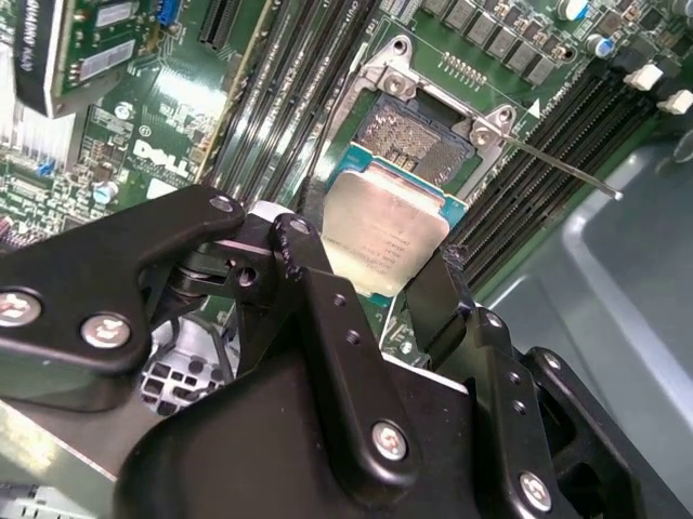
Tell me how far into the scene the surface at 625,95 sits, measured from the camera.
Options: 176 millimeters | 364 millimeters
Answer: 176 millimeters
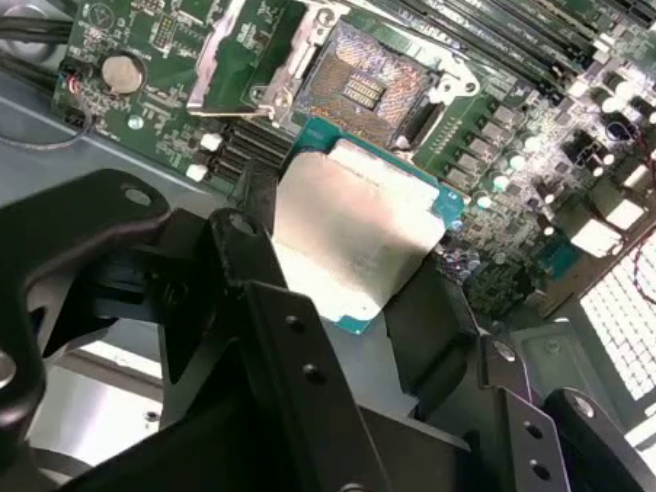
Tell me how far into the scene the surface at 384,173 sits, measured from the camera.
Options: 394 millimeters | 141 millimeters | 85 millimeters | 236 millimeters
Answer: 141 millimeters
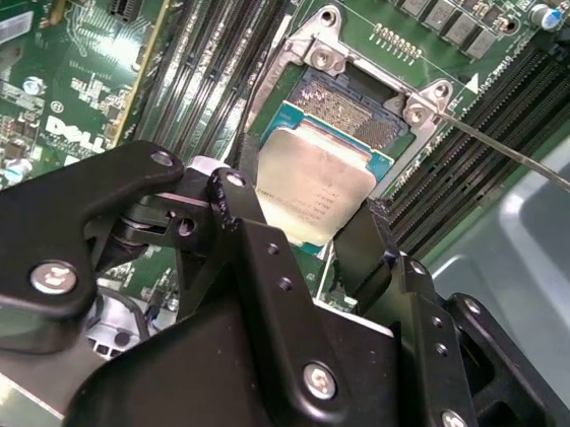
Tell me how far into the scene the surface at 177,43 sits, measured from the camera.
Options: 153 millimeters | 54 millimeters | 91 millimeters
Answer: 153 millimeters
